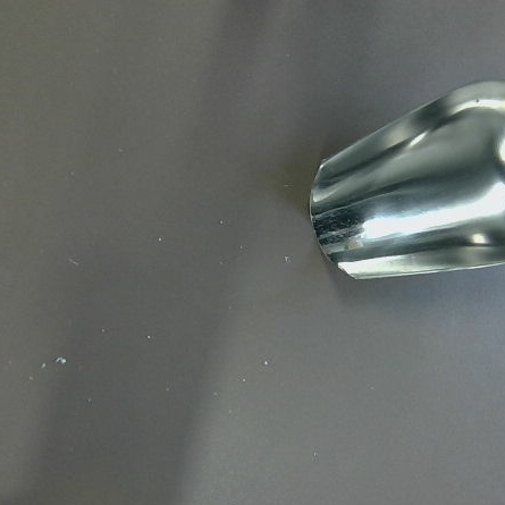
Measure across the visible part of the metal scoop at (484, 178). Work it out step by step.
Physical span ~ 9.8 cm
Edges: (469, 84), (499, 263)
Span in pixels = sqrt((499 - 469)**2 + (263 - 84)**2) = 181 px
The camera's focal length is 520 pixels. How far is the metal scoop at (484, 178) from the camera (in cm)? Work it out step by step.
Distance from the camera = focal length * physical span / span in pixels = 520 * 9.8 / 181 = 28.2 cm
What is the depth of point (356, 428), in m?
0.315
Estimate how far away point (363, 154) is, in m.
0.292
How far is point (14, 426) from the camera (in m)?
0.306
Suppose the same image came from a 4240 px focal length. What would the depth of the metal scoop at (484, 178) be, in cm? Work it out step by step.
Distance from the camera = focal length * physical span / span in pixels = 4240 * 9.8 / 181 = 229.6 cm
